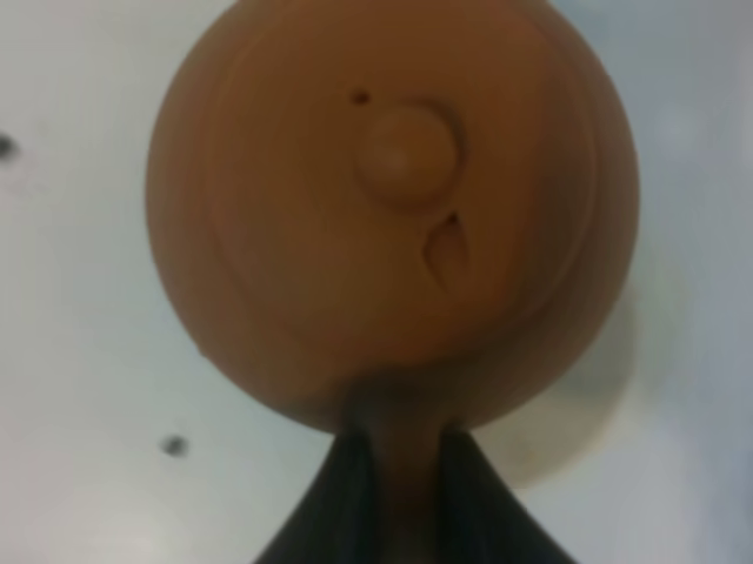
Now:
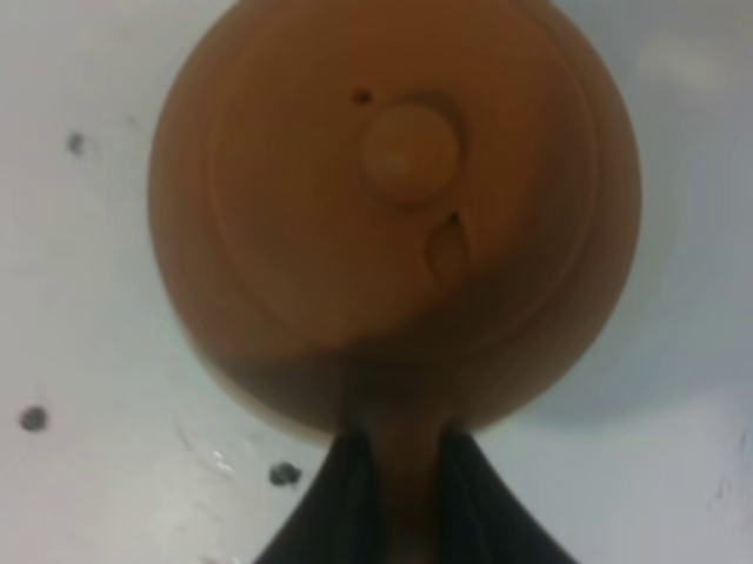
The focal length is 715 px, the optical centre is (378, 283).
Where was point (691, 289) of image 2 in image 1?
[688, 400]
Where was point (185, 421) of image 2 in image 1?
[295, 461]
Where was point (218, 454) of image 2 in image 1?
hidden
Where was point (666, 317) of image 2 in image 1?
[668, 419]
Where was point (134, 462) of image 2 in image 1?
[252, 489]
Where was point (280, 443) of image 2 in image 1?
hidden
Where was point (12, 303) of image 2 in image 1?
[176, 356]
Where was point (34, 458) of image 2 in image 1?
[175, 479]
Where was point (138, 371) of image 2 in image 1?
[264, 418]
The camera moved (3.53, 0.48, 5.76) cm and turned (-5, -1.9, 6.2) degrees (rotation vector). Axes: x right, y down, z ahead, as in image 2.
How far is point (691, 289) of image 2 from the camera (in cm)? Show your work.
Same point in image 1: (688, 400)
Lens distortion: small
Corrected for the turn = (688, 400) rotated by (5, 1.9, -6.2) degrees = (721, 303)
Parallax in x = 721 - 691 = 30 px
Pixels from centre = 721 - 378 = 343 px
Depth = (focal length × move right - pixels from centre × move ahead) / parallax = (715 × 3.53 - 343 × 5.76) / 30 = (2523.95 - 1975.68) / 30 = 548.27 / 30 = 18.3 cm
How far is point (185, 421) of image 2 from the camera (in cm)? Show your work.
Same point in image 1: (295, 461)
Lens distortion: small
Corrected for the turn = (295, 461) rotated by (5, 1.9, -6.2) degrees = (336, 402)
Parallax in x = 336 - 185 = 151 px
Pixels from centre = 336 - 378 = -42 px
Depth = (focal length × move right - pixels from centre × move ahead) / parallax = (715 × 3.53 - (-42) × 5.76) / 151 = (2523.95 - (-241.92)) / 151 = 2765.87 / 151 = 18.3 cm
